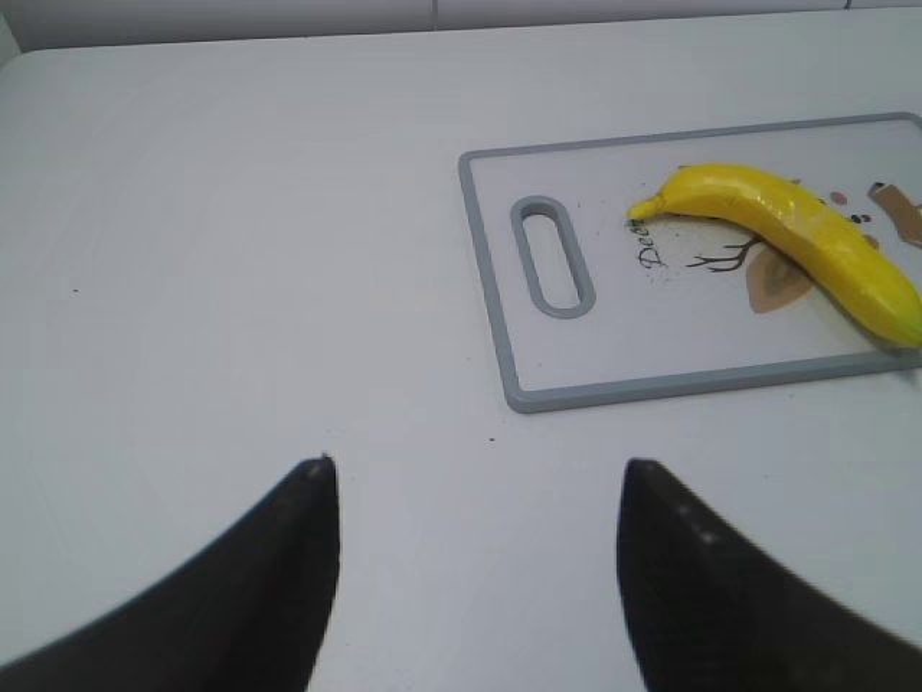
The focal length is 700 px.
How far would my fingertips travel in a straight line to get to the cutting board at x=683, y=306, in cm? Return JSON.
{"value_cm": 34.5}
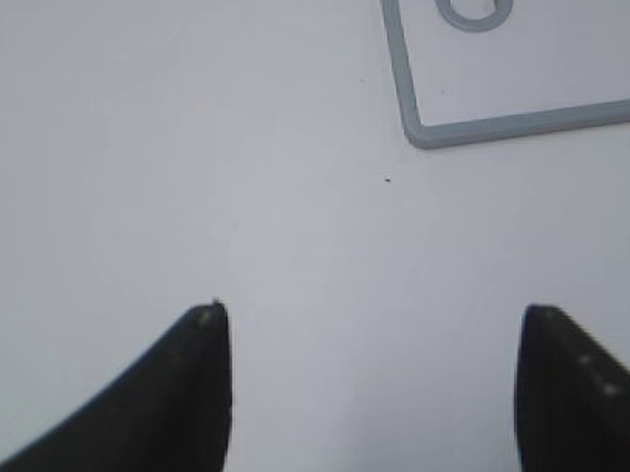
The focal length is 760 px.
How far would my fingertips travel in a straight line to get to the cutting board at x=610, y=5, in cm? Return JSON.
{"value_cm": 32.4}
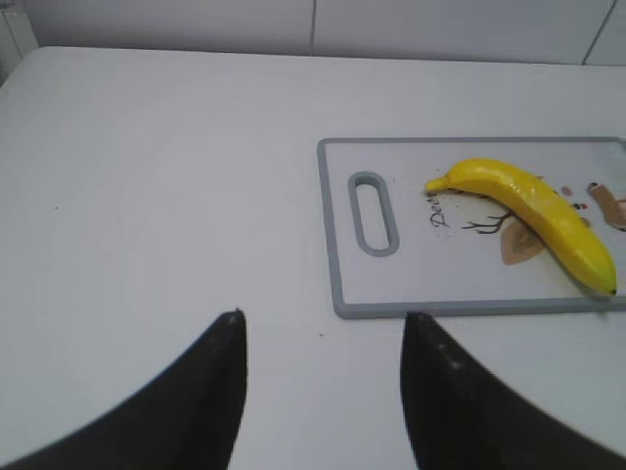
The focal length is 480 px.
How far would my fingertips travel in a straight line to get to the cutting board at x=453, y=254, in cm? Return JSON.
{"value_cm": 34.6}
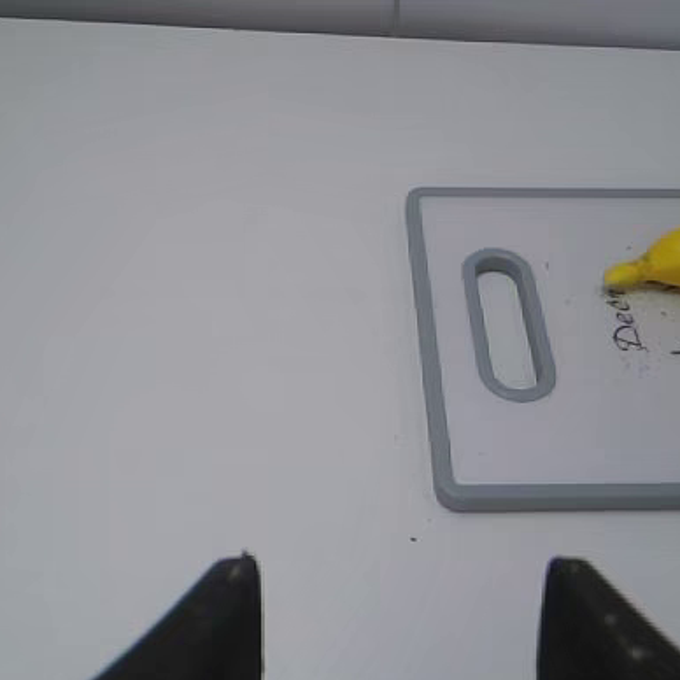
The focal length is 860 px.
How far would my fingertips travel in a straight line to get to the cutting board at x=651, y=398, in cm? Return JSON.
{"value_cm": 34.2}
